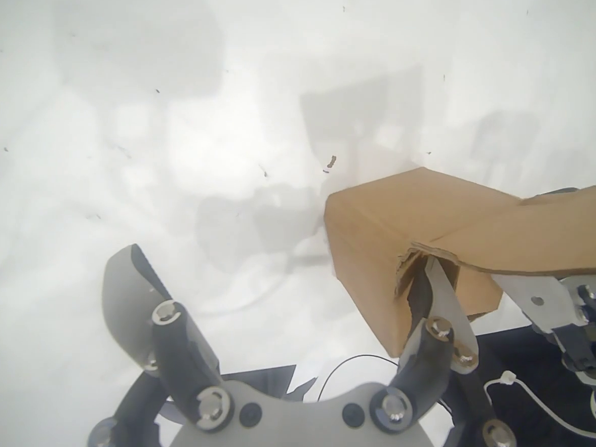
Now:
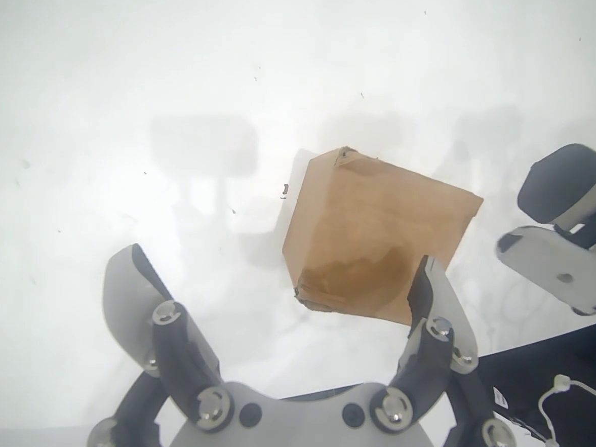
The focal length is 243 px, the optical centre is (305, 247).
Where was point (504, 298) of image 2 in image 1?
hidden
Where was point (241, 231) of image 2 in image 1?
[267, 198]
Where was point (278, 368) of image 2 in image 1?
[264, 344]
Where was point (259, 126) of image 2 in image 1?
[327, 73]
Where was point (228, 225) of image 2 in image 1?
[253, 189]
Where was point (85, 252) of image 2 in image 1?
[41, 186]
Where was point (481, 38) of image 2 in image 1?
[554, 61]
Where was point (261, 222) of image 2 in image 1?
[293, 193]
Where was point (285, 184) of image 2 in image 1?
[333, 155]
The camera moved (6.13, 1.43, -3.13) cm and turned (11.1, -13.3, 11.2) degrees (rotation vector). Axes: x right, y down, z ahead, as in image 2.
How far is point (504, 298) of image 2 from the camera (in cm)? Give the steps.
Match in image 1: hidden, so can't triangulate
Depth by eye: about 26.3 cm
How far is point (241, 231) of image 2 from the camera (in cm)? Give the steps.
Match in image 1: (267, 198)
Lens distortion: small
Corrected for the turn = (267, 198) rotated by (-11.1, 13.3, -11.2) degrees = (320, 249)
Shift in x = 320 - 241 = 79 px
Pixels from centre = 320 - 305 = 15 px
Depth = (focal length * move right - pixels from centre * move ahead) / shift = (243 * 6.13 - 15 * (-3.13)) / 79 = (1489.59 - (-46.95)) / 79 = 1536.54 / 79 = 19.4 cm
